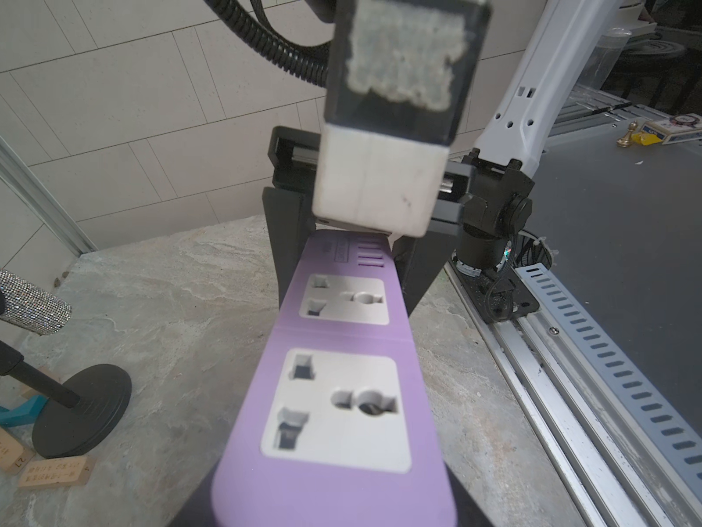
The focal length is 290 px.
Of the spot at 532,93 and the spot at 94,348, the camera is farther from the spot at 94,348.
As far as I can tell, the spot at 55,76 is 46.4 cm from the camera.
Looking at the spot at 18,372 and the spot at 239,267, the one further back is the spot at 239,267.
The distance between the lens and the spot at 581,236 is 48.5 cm.
The spot at 589,371 sits 33.9 cm from the camera.
